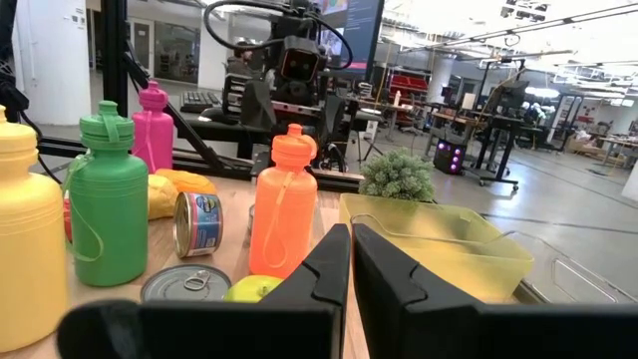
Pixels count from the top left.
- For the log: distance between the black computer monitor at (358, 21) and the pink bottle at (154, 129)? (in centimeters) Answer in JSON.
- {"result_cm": 72.8}
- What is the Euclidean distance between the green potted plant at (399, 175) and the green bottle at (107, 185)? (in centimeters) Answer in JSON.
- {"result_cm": 44.1}
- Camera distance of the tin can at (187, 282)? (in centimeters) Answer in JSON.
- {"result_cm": 34.0}
